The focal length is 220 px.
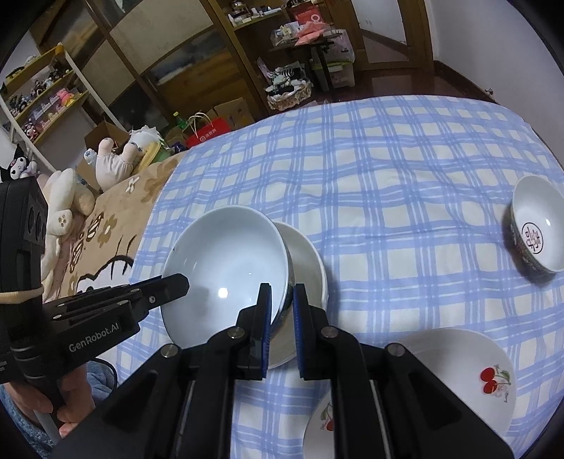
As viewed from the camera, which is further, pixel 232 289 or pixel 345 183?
pixel 345 183

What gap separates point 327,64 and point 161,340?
1.609m

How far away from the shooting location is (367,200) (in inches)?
9.24

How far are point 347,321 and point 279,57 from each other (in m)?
1.574

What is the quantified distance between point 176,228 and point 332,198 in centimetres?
26.2

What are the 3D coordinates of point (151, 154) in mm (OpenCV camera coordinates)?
(-574, -352, 790)

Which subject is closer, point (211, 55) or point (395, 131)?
point (395, 131)

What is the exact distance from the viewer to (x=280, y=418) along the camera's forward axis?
15.3 cm

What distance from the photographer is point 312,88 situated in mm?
1154

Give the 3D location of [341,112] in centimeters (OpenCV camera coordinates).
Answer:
(11.1, -22.6, 34.9)

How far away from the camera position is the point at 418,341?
4.96 inches

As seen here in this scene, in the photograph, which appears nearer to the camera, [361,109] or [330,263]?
[330,263]

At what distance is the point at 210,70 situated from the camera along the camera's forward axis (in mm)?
1052

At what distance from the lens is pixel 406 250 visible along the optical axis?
0.186m

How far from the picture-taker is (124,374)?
0.237m

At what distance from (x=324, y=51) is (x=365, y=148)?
43.04 inches

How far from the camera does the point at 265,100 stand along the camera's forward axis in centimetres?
117.6

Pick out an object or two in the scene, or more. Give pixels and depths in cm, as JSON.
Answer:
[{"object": "white plate", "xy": [306, 260], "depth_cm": 17.2}]
